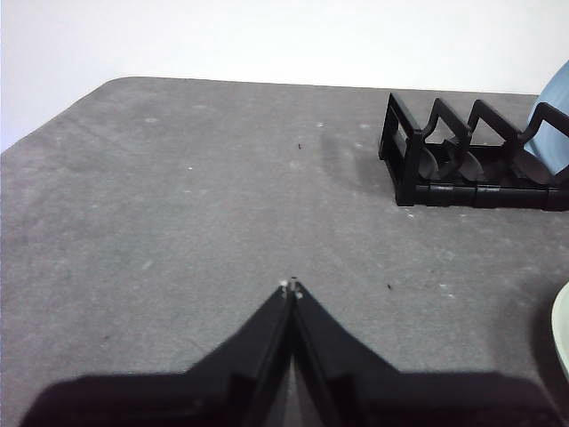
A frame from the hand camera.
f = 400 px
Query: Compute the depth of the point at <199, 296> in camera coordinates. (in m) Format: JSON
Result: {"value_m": 0.289}
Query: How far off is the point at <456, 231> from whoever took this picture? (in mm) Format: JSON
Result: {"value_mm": 371}
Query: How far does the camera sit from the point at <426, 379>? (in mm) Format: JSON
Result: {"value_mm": 56}
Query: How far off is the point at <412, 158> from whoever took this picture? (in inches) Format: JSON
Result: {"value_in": 15.0}
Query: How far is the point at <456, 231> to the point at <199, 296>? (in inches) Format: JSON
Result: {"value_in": 9.3}
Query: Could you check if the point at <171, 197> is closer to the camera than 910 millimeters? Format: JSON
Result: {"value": true}
